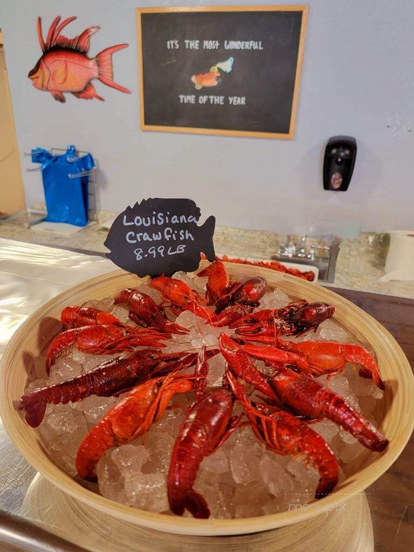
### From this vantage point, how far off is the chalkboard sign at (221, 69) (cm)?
246.1 centimetres, roughly.

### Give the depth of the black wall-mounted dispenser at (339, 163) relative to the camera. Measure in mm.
I'd estimate 2370 millimetres.

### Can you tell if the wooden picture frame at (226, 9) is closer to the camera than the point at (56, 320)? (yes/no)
No

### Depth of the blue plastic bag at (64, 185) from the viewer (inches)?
Approximately 114.0 inches.

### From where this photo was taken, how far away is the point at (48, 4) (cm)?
Somewhere near 259.3 centimetres.

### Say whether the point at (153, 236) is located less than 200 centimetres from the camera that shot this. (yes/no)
Yes

